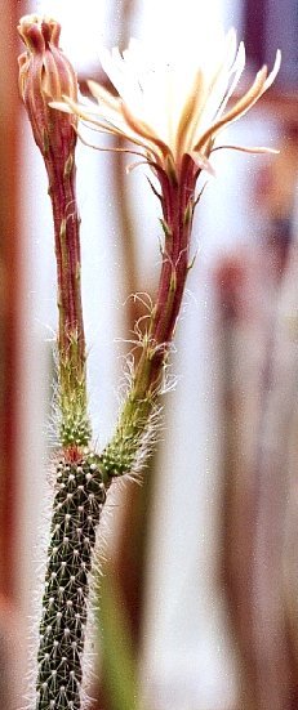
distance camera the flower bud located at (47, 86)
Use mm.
362 mm.
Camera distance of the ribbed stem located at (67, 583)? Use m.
0.38 m.
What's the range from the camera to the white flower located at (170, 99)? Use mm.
360 mm.
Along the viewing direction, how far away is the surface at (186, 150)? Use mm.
361 mm.
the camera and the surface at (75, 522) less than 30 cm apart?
No.
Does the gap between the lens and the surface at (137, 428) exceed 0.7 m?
No.
